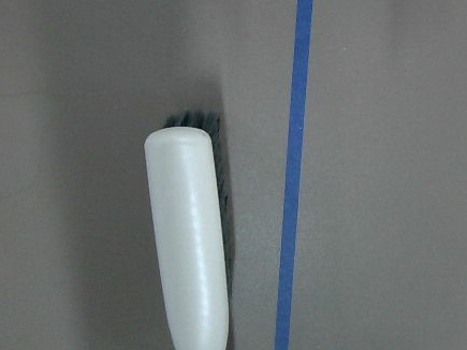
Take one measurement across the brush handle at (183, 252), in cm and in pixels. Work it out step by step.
Physical size ≈ 3.8 cm
Edges: (157, 256), (222, 248)
Size in pixels = √((222 − 157)² + (256 − 248)²) = 65 px
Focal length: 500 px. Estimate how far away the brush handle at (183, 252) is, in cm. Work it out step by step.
Distance from the camera = focal length × physical size / size in pixels = 500 × 3.8 / 65 = 29.2 cm
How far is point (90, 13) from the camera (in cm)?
31.7
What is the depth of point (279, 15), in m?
0.322
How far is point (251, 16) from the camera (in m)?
0.321
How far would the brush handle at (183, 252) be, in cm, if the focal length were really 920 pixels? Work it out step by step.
Distance from the camera = focal length × physical size / size in pixels = 920 × 3.8 / 65 = 53.8 cm
